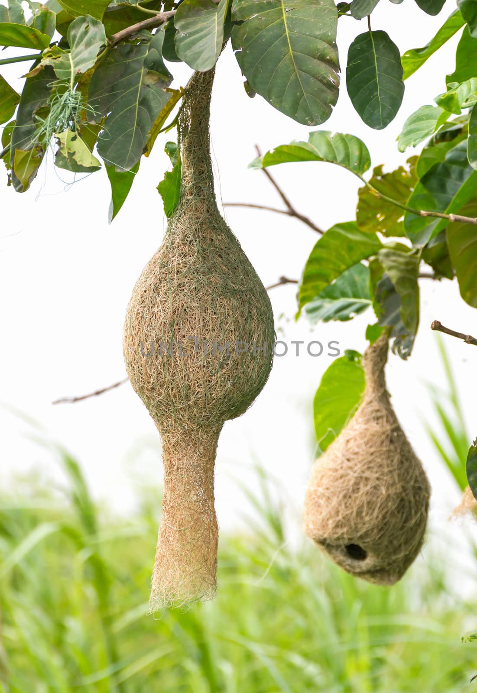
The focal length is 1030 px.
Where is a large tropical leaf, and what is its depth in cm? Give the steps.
Position in the image: (129, 100)
Opposite edges: (116, 168), (141, 43)
Apparent span = √((141 − 116)² + (168 − 43)²) = 127 px
Physical span ≈ 14.0 cm
Distance from the camera = focal length × physical span ÷ apparent span = 1030 × 14.0 ÷ 127 = 113.5 cm
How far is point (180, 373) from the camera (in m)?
1.243
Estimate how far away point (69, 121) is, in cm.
113.2
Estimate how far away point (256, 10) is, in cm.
109.1
